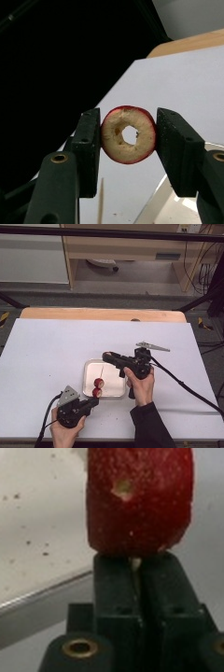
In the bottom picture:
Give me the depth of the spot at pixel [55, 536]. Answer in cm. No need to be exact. roughly 19 centimetres
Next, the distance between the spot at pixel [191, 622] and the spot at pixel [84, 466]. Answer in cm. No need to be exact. roughly 17 centimetres
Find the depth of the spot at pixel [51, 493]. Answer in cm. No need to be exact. roughly 20 centimetres
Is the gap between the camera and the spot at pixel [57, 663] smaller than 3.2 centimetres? no
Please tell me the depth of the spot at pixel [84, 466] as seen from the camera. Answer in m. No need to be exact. roughly 0.23 metres
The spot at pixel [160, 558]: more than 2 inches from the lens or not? yes
